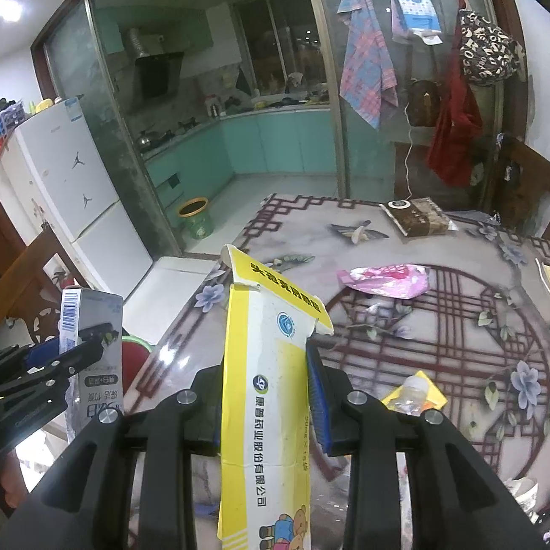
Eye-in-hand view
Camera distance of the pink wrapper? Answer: Roughly 385 mm from the viewpoint.
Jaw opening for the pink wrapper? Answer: I'd say 48 mm.
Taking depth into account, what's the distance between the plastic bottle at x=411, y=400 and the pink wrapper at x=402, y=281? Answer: The distance is about 214 mm.
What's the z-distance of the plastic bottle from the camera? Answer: About 225 mm.
